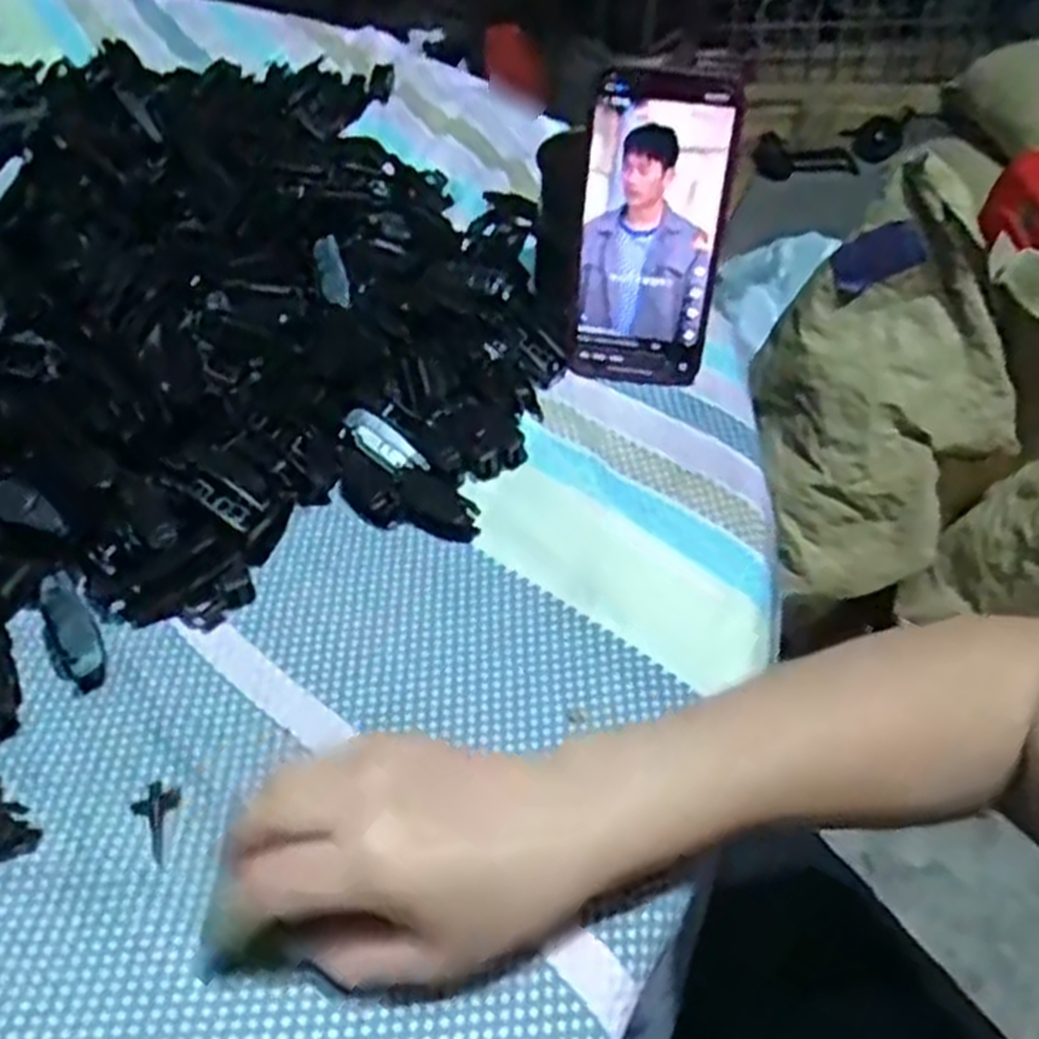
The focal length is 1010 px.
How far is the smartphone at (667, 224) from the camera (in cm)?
52.2
